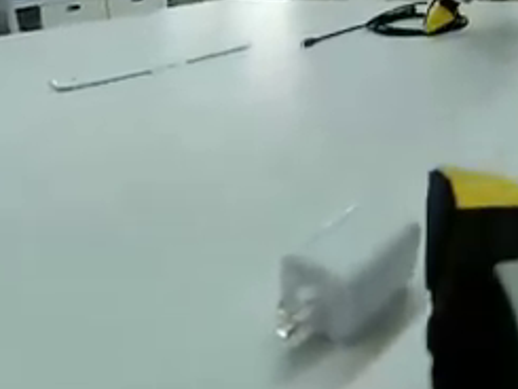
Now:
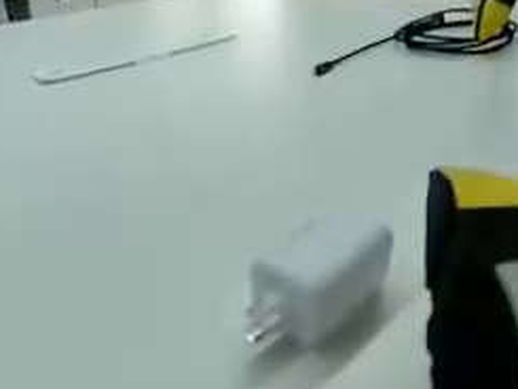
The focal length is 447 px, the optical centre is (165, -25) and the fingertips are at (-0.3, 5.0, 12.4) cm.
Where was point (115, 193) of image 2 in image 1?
[133, 196]
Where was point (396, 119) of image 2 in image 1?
[413, 123]
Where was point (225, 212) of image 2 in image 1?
[246, 214]
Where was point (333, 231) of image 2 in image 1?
[360, 229]
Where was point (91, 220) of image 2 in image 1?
[110, 223]
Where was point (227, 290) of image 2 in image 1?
[252, 289]
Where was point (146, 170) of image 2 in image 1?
[165, 174]
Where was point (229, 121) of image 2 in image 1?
[246, 127]
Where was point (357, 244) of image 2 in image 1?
[386, 241]
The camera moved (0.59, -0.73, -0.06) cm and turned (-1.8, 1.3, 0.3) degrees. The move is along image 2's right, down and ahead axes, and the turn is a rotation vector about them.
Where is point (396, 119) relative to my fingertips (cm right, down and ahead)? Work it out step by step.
Match in image 1: (413, 123)
Lens distortion: too large to triangulate
Depth by eye ≈ 28.9 cm
Right of the camera ≈ 17.3 cm
Down from the camera ≈ 10.8 cm
From the fingertips = (right, down, depth) - fingertips = (17.3, 10.8, 28.9) - (-0.3, 5.0, 12.4) = (17.6, 5.8, 16.5) cm
Would the fingertips close on that exact spot? no
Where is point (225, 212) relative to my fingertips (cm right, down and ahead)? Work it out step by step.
Match in image 1: (246, 214)
Lens distortion: too large to triangulate
Depth by eye ≈ 21.8 cm
Right of the camera ≈ 3.3 cm
Down from the camera ≈ 13.0 cm
From the fingertips = (right, down, depth) - fingertips = (3.3, 13.0, 21.8) - (-0.3, 5.0, 12.4) = (3.6, 8.0, 9.4) cm
Would the fingertips close on that exact spot? no
